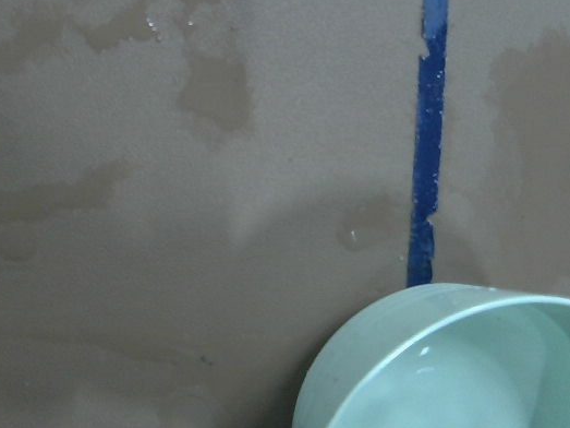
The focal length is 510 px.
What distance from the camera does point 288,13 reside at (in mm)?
155

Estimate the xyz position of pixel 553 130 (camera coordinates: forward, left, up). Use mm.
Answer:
(192, -100, 31)

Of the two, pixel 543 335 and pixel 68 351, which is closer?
pixel 68 351

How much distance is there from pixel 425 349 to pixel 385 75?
9.4 centimetres

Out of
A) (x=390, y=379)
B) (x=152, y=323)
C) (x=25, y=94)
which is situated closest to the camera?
(x=25, y=94)

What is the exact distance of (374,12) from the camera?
0.164 metres

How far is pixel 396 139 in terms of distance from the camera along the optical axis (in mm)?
173

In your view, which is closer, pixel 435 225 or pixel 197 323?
pixel 197 323

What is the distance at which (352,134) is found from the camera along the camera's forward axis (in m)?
0.167

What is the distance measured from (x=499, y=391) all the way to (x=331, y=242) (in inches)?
3.19

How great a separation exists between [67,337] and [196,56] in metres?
0.092

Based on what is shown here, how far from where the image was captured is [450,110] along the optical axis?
0.178m

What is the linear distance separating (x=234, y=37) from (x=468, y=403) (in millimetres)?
147

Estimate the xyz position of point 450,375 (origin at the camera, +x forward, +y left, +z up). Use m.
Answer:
(0.180, -0.058, -0.056)

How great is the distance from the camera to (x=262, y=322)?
167 millimetres

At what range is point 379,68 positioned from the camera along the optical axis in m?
0.167

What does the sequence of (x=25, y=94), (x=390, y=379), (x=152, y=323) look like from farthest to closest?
(x=390, y=379) → (x=152, y=323) → (x=25, y=94)

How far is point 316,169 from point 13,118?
0.090 m

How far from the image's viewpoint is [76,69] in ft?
0.454

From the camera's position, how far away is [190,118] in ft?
0.493

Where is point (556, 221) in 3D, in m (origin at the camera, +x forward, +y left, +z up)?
(0.198, -0.104, -0.003)

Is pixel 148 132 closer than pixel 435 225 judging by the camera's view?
Yes

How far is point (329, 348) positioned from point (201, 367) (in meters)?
0.042
